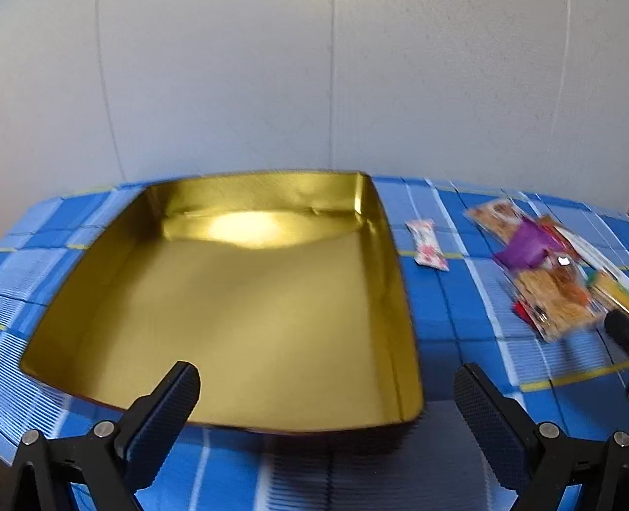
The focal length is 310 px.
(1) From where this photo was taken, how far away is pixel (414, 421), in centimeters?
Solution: 11.6 cm from the camera.
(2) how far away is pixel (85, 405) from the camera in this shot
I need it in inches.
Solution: Depth: 6.1 in.
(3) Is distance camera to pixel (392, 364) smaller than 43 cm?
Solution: yes
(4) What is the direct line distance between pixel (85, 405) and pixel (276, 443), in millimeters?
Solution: Close to 146 mm.
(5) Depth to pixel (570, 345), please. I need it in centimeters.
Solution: I'd estimate 19.0 cm.
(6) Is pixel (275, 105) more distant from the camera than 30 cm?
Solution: yes
